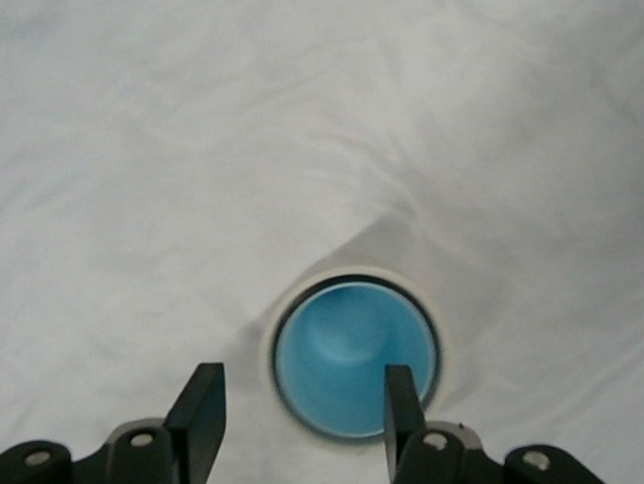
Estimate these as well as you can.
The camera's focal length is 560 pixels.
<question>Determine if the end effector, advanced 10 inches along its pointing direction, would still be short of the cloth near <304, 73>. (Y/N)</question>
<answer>N.</answer>
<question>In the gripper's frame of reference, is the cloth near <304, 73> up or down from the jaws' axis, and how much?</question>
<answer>Up by 5.1 inches.</answer>
